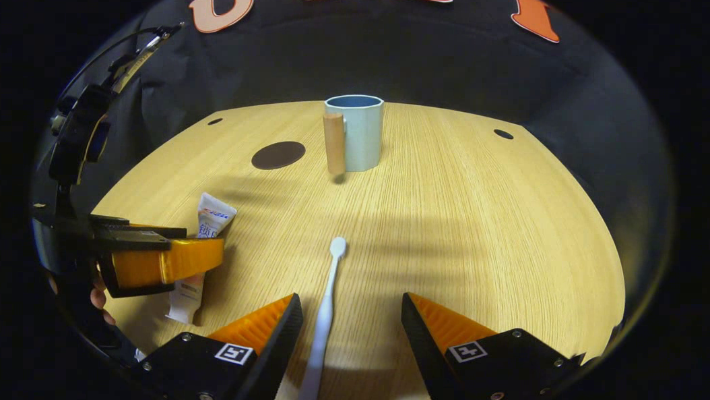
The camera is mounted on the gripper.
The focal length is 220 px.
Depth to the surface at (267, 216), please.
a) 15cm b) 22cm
b
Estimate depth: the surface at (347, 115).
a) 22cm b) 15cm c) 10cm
a
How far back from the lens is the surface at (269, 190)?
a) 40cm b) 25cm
b
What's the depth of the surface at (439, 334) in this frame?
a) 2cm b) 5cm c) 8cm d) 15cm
c
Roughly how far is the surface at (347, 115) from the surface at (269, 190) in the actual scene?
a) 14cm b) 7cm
a
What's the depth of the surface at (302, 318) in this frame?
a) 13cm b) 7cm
a
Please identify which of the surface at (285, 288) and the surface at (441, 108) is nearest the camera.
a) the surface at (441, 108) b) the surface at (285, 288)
b
